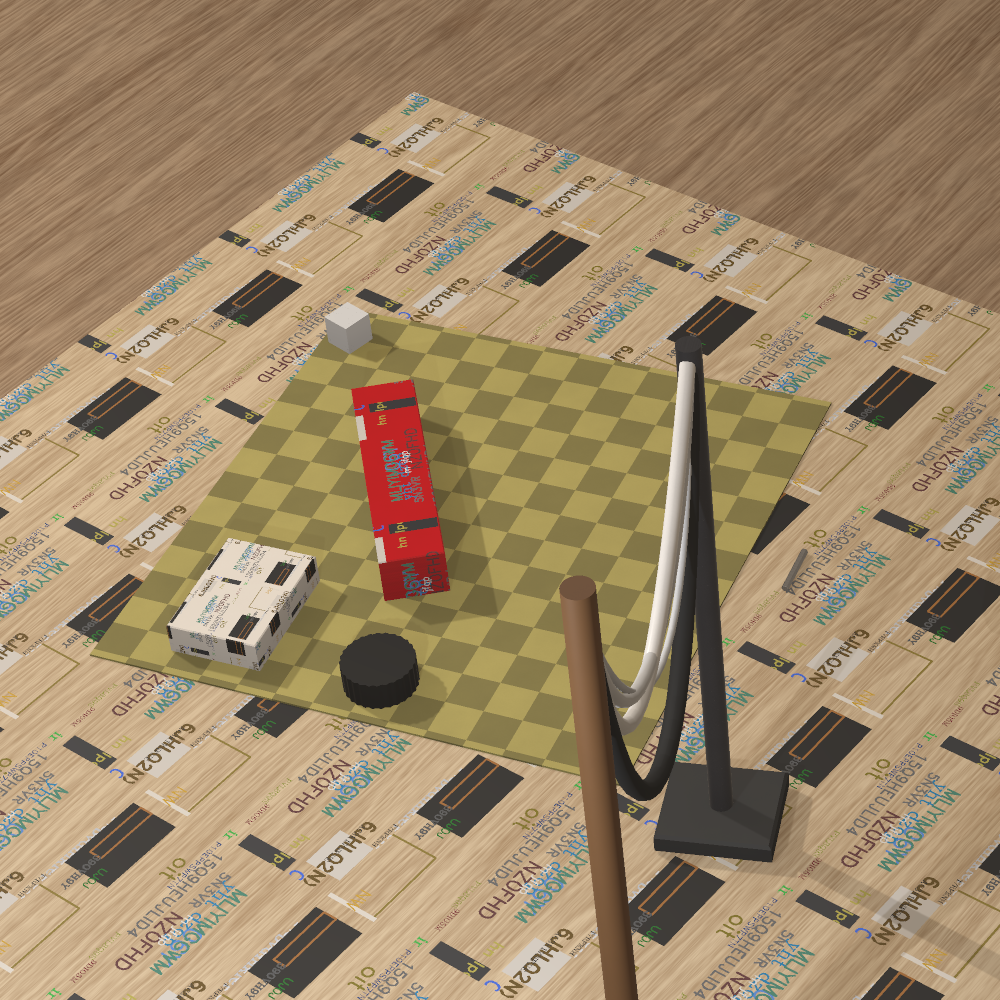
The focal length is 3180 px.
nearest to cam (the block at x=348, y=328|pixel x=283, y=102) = block at x=348, y=328
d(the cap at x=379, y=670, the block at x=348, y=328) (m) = 0.38
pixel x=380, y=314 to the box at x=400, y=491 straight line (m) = 0.26
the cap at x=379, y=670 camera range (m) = 2.11
